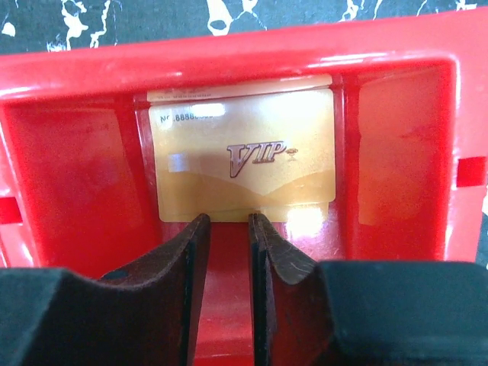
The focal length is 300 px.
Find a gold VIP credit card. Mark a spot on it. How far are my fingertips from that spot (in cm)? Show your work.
Where the fingertips would meet: at (228, 219), depth ≈ 14.9 cm
Gold VIP credit card: at (238, 156), depth ≈ 13.9 cm
Forward = object depth - fingertip depth = 13.9 - 14.9 = -1.0 cm
Right of the fingertips ≈ 0.5 cm
Down from the fingertips ≈ -3.0 cm
Straight-line distance = sqrt(forward^2 + right^2 + down^2) = sqrt((-1.0)^2 + 0.5^2 + (-3.0)^2) = 3.2 cm
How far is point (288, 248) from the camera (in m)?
0.096
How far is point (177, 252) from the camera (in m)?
0.092
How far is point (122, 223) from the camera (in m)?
0.123
